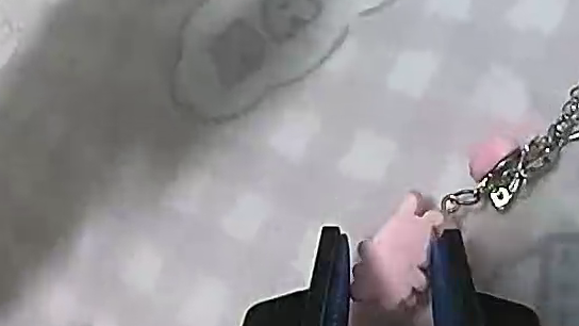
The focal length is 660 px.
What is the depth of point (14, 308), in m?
0.171
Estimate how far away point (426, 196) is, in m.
0.142
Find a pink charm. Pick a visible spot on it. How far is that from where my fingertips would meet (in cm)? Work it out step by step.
Where the fingertips would meet: at (392, 267), depth ~ 12.9 cm
Pink charm: at (391, 274), depth ~ 13.2 cm
Ahead = object depth - fingertip depth = 13.2 - 12.9 = 0.3 cm
Right of the fingertips ~ 0.0 cm
Down from the fingertips ~ 0.2 cm
Distance = sqrt(ahead**2 + right**2 + down**2) = sqrt(0.3**2 + 0.0**2 + 0.2**2) = 0.4 cm
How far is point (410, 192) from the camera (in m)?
0.143
